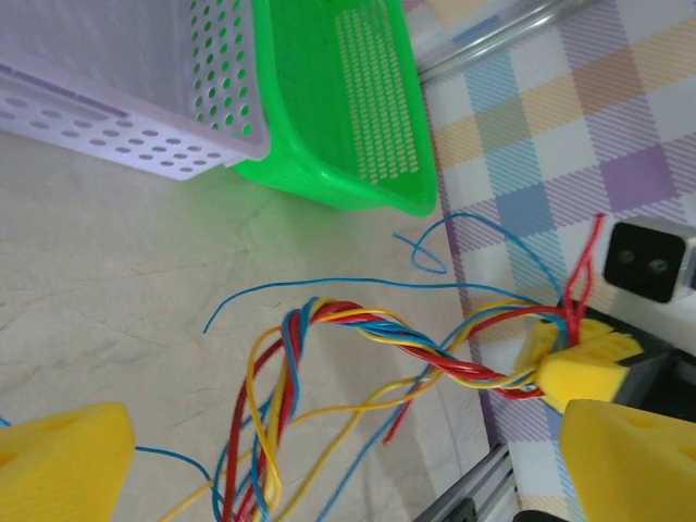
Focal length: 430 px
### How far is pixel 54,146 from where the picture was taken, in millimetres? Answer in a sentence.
Along the camera's viewing axis, pixel 54,146 is 248 millimeters out.

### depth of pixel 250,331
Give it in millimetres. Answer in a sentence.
The depth of pixel 250,331 is 337 millimeters.

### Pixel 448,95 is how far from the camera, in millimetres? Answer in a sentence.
Along the camera's viewing axis, pixel 448,95 is 867 millimeters out.

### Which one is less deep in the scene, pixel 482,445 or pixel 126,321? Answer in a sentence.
Comparing pixel 482,445 and pixel 126,321, the smaller distance from the camera belongs to pixel 126,321.

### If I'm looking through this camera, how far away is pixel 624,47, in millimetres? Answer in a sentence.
The image puts pixel 624,47 at a depth of 693 millimeters.

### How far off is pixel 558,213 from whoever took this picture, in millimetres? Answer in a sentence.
Pixel 558,213 lies at roughly 735 millimeters from the camera.

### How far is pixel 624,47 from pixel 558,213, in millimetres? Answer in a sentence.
The actual distance between pixel 624,47 and pixel 558,213 is close to 286 millimeters.

